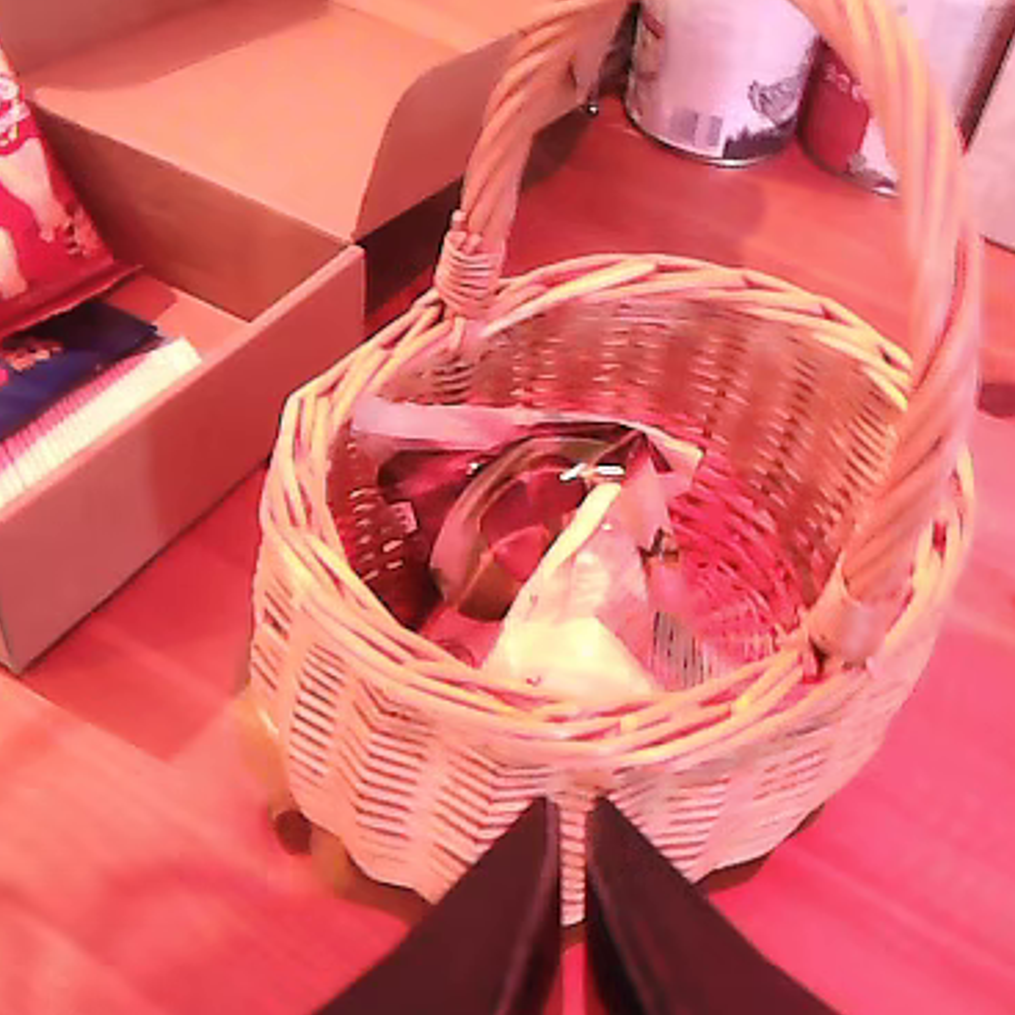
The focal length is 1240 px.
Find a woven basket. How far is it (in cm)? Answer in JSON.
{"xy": [823, 514], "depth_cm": 45.8}
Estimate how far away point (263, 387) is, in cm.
47.3
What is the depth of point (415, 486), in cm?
36.9
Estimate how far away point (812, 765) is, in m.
0.34
